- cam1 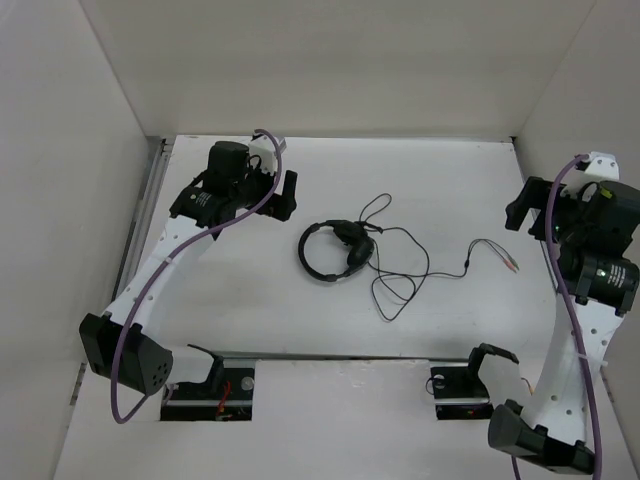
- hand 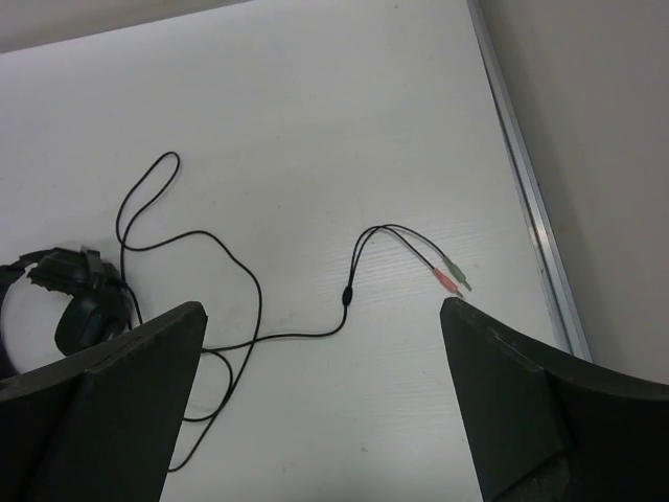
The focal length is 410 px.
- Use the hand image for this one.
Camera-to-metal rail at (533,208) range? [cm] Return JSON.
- {"answer_cm": 48.0}
